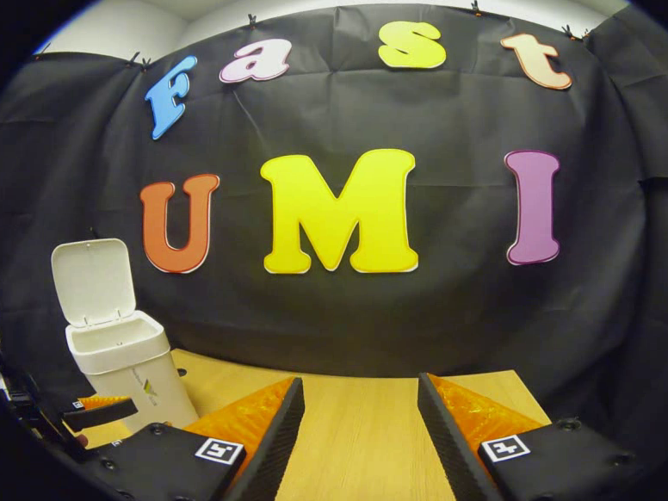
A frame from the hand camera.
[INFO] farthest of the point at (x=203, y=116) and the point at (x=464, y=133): point at (x=203, y=116)
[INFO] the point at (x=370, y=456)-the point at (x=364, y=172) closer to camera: point at (x=370, y=456)
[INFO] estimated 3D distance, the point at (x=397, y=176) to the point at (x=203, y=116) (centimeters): 61.4
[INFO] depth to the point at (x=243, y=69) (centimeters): 64.0
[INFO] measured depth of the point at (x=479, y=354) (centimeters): 59.3
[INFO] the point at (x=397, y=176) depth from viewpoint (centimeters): 56.8
